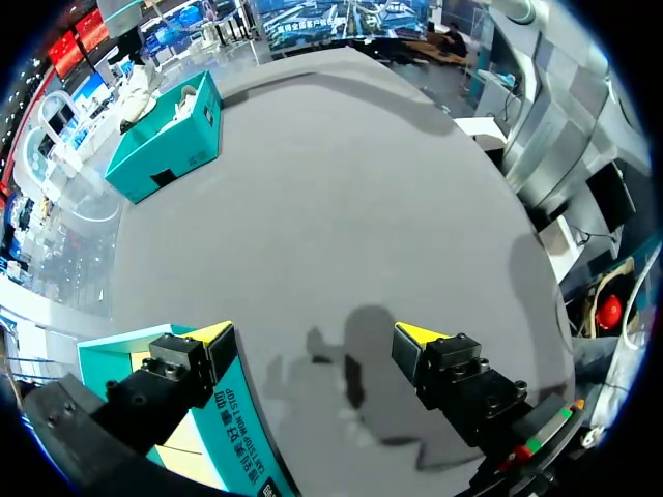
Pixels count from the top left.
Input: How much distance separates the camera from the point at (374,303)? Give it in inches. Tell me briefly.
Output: The distance from the camera to the point at (374,303) is 11.7 inches.
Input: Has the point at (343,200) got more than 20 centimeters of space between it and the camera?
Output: Yes.
